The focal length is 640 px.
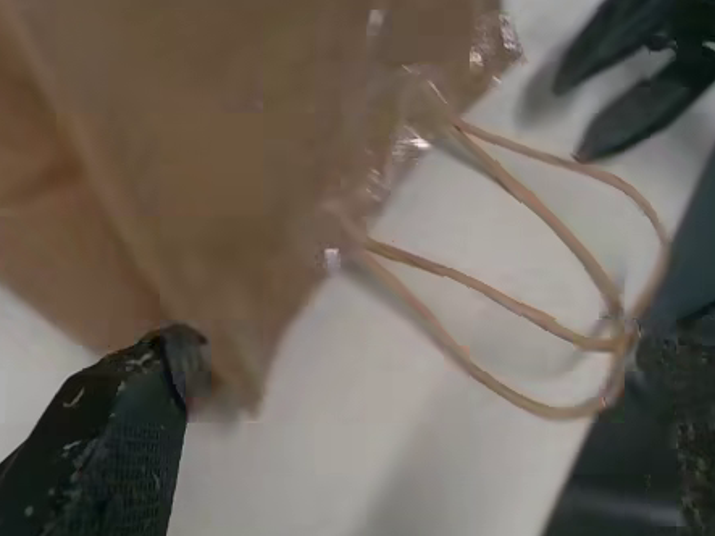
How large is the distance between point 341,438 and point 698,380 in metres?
0.097

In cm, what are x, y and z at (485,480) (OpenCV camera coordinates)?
(3.5, 5.8, 17.1)

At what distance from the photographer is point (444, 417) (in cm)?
17.8

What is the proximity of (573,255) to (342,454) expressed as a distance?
0.119 meters

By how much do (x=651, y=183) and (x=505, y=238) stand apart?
8.3cm

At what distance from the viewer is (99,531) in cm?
6.6

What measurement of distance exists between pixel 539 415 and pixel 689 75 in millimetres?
162

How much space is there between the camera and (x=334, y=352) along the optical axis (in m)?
0.177

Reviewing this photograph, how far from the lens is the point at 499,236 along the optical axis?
0.732ft

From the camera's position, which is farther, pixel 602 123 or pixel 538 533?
pixel 602 123

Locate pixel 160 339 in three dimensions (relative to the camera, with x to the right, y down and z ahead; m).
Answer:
(-0.029, 0.010, 0.092)

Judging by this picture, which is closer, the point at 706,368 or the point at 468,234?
the point at 706,368

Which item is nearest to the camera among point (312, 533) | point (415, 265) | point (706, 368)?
point (706, 368)

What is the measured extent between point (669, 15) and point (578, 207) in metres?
0.080

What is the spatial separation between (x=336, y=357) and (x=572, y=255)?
4.09 inches

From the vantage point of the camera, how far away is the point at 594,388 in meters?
0.202

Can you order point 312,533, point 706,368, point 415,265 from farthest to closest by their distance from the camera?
point 415,265, point 312,533, point 706,368

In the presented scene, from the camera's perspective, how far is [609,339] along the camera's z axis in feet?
0.702

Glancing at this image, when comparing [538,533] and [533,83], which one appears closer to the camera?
[538,533]

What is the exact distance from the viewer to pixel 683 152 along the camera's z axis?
0.282 m

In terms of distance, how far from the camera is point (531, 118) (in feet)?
0.855

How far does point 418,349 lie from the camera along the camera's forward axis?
0.615 feet

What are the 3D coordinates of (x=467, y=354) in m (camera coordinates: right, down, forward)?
(0.033, 0.026, 0.192)
